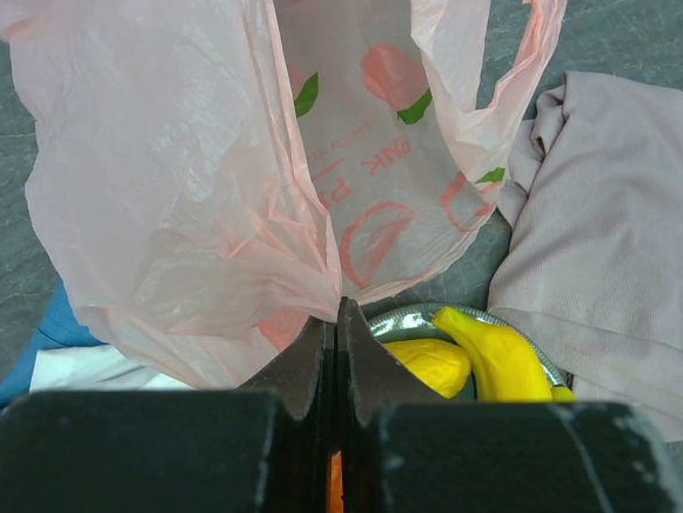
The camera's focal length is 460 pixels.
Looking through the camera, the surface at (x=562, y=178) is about 370 mm away.
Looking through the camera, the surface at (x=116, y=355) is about 303 mm away.
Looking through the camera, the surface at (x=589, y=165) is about 372 mm away.
